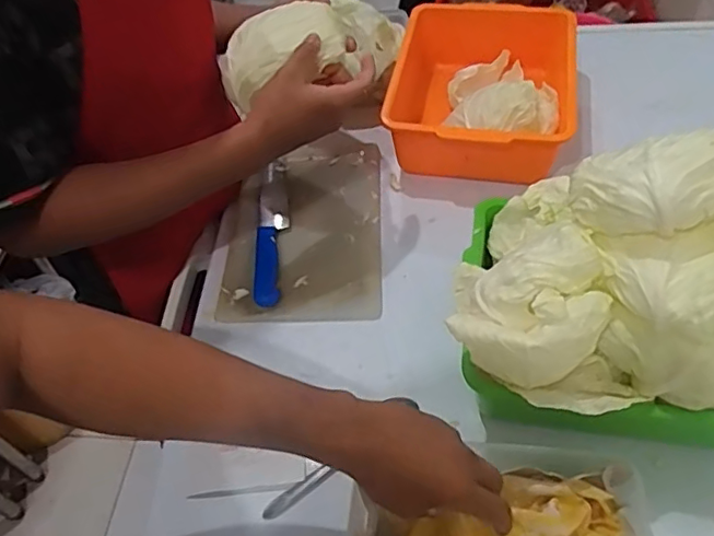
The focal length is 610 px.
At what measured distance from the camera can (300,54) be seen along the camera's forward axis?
2.031ft

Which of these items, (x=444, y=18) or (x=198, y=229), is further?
(x=444, y=18)

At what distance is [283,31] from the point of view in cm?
69.9

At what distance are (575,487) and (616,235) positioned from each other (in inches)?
8.70

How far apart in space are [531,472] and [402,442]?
0.512 feet

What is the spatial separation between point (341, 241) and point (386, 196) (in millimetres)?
103

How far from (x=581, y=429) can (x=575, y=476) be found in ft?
0.234

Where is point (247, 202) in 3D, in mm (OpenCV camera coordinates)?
(-151, -90, 845)

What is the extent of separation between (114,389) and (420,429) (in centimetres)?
22.9

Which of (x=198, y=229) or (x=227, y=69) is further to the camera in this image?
(x=198, y=229)

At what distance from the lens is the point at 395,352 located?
0.666 m

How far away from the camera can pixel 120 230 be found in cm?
63.0

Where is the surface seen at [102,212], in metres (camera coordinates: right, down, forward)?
(-0.250, -0.054, 0.600)

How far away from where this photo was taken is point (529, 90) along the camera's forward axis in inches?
30.12

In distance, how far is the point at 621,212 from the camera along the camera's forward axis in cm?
45.5

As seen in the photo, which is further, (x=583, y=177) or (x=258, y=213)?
(x=258, y=213)

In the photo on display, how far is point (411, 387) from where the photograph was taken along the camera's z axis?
2.100ft

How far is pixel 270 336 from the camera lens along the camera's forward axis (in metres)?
0.702

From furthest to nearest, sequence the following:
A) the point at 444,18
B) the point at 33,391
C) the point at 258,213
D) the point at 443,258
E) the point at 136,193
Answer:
the point at 444,18
the point at 258,213
the point at 443,258
the point at 136,193
the point at 33,391

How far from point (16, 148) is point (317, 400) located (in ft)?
1.134

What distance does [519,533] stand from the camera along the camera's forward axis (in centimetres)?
52.7

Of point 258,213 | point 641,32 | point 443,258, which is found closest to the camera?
point 443,258

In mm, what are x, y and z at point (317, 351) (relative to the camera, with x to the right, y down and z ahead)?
(-44, 94, 685)
